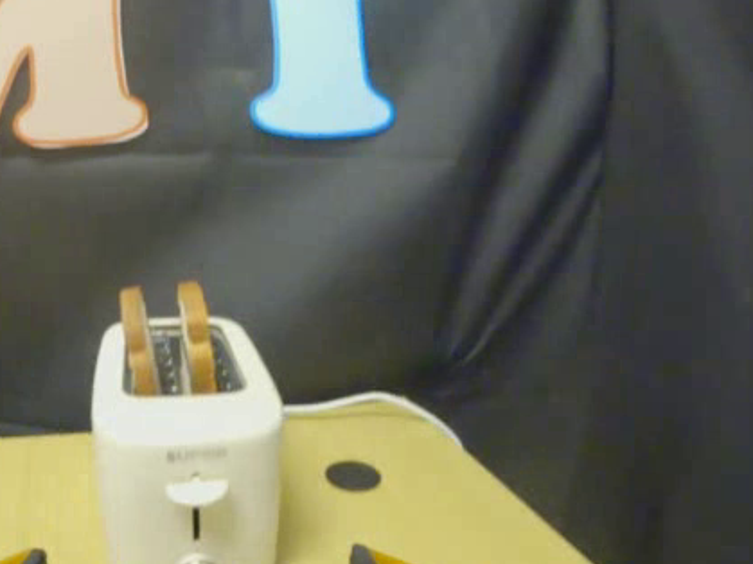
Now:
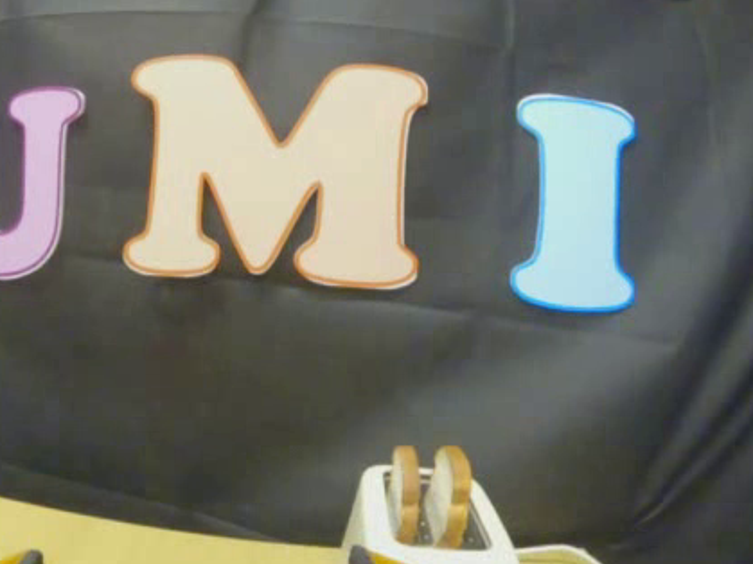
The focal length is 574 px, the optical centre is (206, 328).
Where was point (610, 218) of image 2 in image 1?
[355, 42]
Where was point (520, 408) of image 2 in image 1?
[288, 246]
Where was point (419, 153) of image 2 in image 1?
[136, 4]
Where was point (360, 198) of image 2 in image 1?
[74, 54]
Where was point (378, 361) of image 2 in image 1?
[118, 222]
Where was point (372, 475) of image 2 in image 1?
[112, 333]
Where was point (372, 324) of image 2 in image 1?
[110, 182]
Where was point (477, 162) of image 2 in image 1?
[201, 6]
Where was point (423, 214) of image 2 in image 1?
[147, 62]
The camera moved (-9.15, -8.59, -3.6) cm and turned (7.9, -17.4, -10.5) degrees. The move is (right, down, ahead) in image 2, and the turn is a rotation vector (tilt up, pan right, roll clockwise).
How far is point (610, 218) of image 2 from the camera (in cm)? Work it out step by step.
In image 1: (355, 42)
Lens distortion: too large to triangulate
Depth by eye ≈ 54.9 cm
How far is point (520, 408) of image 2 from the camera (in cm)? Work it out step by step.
In image 1: (288, 246)
Lens distortion: too large to triangulate
Depth by eye ≈ 59.1 cm
